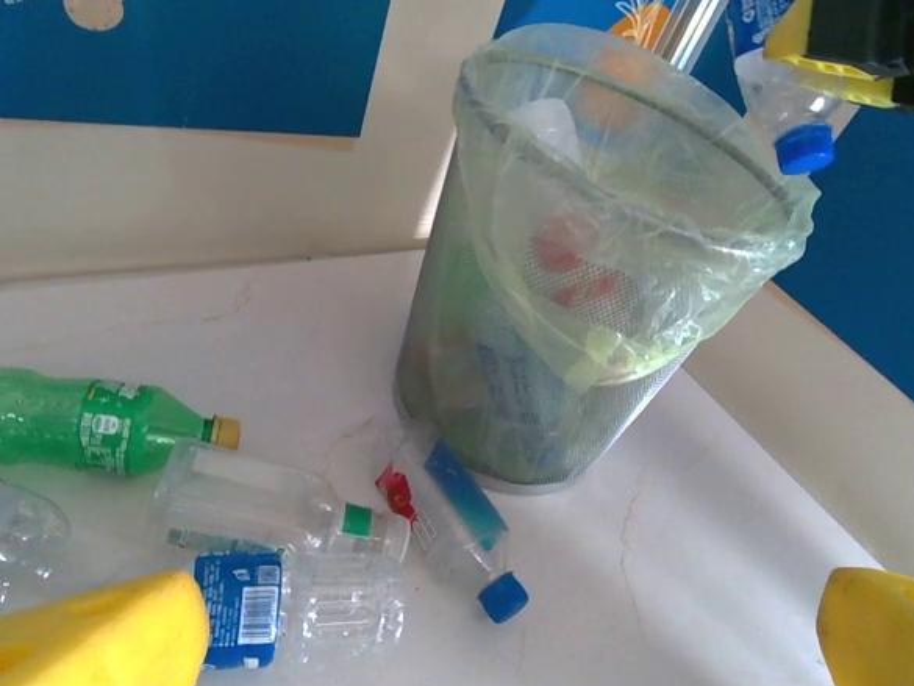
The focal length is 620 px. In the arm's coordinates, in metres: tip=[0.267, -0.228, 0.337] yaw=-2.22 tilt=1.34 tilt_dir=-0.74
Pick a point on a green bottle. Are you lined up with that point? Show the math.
Green bottle: at (119, 428)
Going straight down, the gripper lands: below the picture
Gap right in the picture ~ -0.163 m
Gap up in the picture ~ 0.223 m
Picture right, in the arm's axes = (cos(yaw), sin(yaw)) = (cos(-2.22), sin(-2.22)) = (-0.605, -0.797)
Picture up, in the arm's axes = (-sin(yaw), cos(yaw)) = (0.797, -0.605)
Move = gap right * picture right + gap up * picture up = -0.163 * (-0.605, -0.797) + 0.223 * (0.797, -0.605) = (0.276, -0.005) m
Goal = tip + move = (0.267, -0.228) + (0.276, -0.005) = (0.543, -0.233) m
Distance to move = sqrt(0.276**2 + (-0.005)**2) = 0.276 m
Lined up (within 0.02 m)? 0.276 >= 0.02, so no
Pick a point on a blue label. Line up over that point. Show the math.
Blue label: at (241, 582)
Going straight down, the gripper lands: below the picture
Gap right in the picture ~ -0.061 m
Gap up in the picture ~ 0.136 m
Picture right, in the arm's axes = (cos(yaw), sin(yaw)) = (cos(-2.22), sin(-2.22)) = (-0.605, -0.797)
Picture up, in the arm's axes = (-sin(yaw), cos(yaw)) = (0.797, -0.605)
Move = gap right * picture right + gap up * picture up = -0.061 * (-0.605, -0.797) + 0.136 * (0.797, -0.605) = (0.145, -0.034) m
Goal = tip + move = (0.267, -0.228) + (0.145, -0.034) = (0.412, -0.262) m
Distance to move = sqrt(0.145**2 + (-0.034)**2) = 0.149 m
Lined up to begin with (within 0.02 m)? 0.149 >= 0.02, so no
